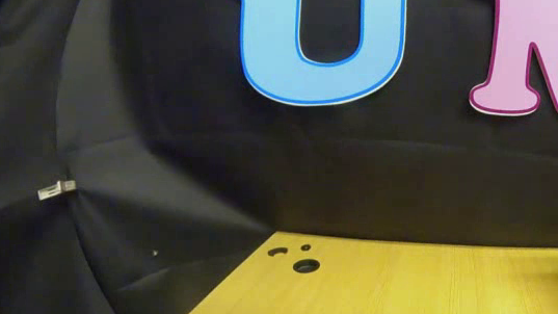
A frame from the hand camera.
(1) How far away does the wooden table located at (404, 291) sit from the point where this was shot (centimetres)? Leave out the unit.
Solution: 45.1
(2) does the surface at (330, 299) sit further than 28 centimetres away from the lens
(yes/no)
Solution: Yes
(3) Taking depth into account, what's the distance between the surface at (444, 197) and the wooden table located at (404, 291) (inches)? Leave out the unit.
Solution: 8.0
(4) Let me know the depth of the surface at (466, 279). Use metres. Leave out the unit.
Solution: 0.449
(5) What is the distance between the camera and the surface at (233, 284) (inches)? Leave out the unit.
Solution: 21.8
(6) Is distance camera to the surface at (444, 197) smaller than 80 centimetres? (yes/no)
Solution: Yes
